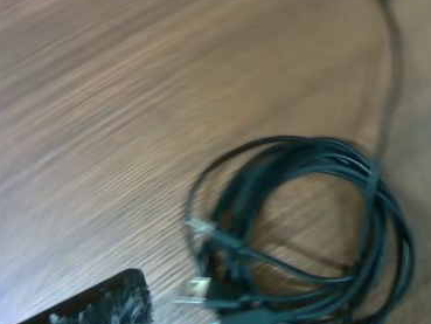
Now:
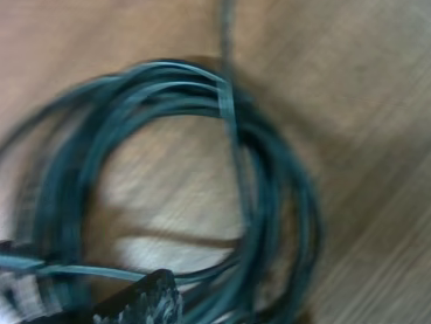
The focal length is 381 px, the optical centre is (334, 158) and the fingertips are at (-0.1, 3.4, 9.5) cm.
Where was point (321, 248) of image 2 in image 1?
[407, 287]
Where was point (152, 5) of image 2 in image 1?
[326, 99]
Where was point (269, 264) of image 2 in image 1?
[370, 289]
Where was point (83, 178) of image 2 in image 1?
[261, 197]
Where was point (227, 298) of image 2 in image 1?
[338, 302]
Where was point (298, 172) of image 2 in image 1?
[402, 232]
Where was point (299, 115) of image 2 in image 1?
[407, 195]
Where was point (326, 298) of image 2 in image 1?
[393, 323]
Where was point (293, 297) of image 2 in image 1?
[385, 312]
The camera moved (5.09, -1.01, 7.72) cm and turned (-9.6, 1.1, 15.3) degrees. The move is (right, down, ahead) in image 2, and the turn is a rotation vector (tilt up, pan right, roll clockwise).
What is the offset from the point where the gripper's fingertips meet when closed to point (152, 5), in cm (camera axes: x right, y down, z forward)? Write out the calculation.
Match in image 1: (326, 99)
Lens distortion: small
With the camera's turn undone = (326, 99) rotated by (9.6, -1.1, -15.3) degrees = (294, 37)
Shift in x = 294 - 152 = 142 px
Pixels from centre = 294 - 334 = -40 px
Depth = (focal length * move right - pixels from centre * move ahead) / shift = (381 * 5.09 - (-40) * 7.72) / 142 = (1939.29 - (-308.8)) / 142 = 2248.09 / 142 = 15.8 cm
Right of the camera ~ -7.7 cm
Down from the camera ~ -6.4 cm
From the fingertips = (right, down, depth) - fingertips = (-7.7, -6.4, 15.8) - (-0.1, 3.4, 9.5) = (-7.6, -9.8, 6.3) cm
Is that point where the fingertips would close? no
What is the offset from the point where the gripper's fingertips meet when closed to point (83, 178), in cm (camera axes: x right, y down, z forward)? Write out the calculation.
Match in image 1: (261, 197)
Lens distortion: small
With the camera's turn undone = (261, 197) rotated by (9.6, -1.1, -15.3) degrees = (258, 153)
Shift in x = 258 - 83 = 175 px
Pixels from centre = 258 - 334 = -76 px
Depth = (focal length * move right - pixels from centre * move ahead) / shift = (381 * 5.09 - (-76) * 7.72) / 175 = (1939.29 - (-586.72)) / 175 = 2526.01 / 175 = 14.4 cm
Right of the camera ~ -9.6 cm
Down from the camera ~ 0.8 cm
From the fingertips = (right, down, depth) - fingertips = (-9.6, 0.8, 14.4) - (-0.1, 3.4, 9.5) = (-9.5, -2.6, 4.9) cm
Is that point where the fingertips would close? no
